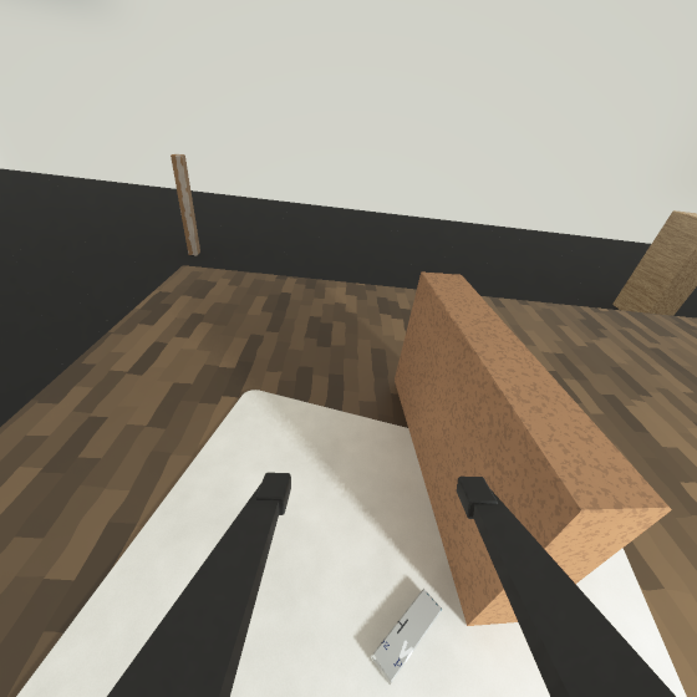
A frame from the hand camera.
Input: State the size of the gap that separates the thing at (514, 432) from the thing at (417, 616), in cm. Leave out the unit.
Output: 1.6
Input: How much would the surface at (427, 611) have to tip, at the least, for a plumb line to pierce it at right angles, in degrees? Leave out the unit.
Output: 0
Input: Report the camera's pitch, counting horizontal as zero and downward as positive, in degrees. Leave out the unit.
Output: 35
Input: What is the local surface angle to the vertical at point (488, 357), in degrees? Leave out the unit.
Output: 89
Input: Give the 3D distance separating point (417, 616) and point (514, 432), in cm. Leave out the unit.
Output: 14.4
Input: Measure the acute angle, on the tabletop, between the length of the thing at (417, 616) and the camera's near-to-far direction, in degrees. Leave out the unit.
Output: 43
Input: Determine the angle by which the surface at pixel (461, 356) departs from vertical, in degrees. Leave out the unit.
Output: 0
